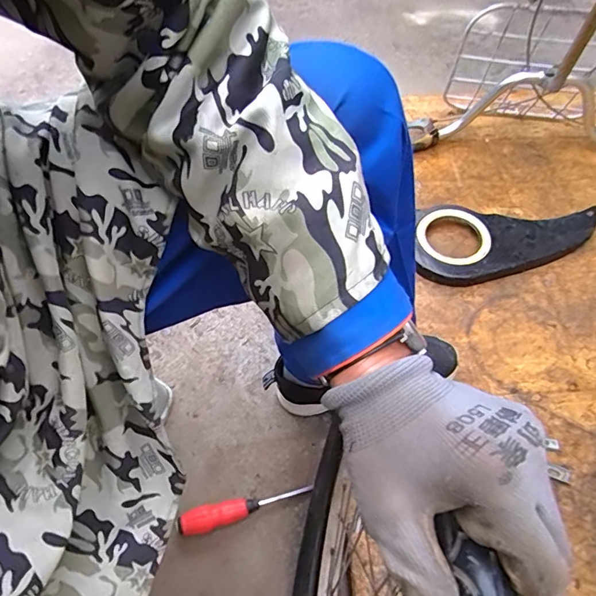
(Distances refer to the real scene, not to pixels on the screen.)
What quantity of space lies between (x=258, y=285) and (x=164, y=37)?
0.460ft

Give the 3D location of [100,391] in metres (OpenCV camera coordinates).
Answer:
(-0.156, 0.074, 0.357)

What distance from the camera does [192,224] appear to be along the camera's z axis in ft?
0.942

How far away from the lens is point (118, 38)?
237 millimetres

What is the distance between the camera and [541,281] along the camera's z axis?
81.4 cm

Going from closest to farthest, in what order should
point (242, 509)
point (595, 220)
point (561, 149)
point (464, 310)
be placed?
point (242, 509) → point (464, 310) → point (595, 220) → point (561, 149)

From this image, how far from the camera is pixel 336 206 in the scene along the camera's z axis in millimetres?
246

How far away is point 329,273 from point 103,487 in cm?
29.3

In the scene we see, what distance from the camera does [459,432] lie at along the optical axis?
207 mm

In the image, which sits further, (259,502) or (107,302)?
(259,502)

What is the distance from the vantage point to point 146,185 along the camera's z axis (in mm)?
325

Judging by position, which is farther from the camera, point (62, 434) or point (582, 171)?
point (582, 171)

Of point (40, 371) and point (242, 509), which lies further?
point (242, 509)

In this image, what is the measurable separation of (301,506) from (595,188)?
2.756 ft

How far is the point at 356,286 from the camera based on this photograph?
24.5 centimetres

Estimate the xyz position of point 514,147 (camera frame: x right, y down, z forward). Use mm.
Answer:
(472, -329, 989)

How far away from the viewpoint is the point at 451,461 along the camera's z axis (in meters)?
0.199

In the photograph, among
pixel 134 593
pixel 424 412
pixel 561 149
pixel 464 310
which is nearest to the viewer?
pixel 424 412

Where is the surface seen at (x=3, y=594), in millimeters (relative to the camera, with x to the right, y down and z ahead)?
(-189, 190, 291)

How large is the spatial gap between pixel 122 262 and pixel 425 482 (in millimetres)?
251

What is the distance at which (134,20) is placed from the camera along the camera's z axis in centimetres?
22.9

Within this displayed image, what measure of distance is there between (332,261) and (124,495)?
0.955 ft

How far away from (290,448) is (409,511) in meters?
0.503
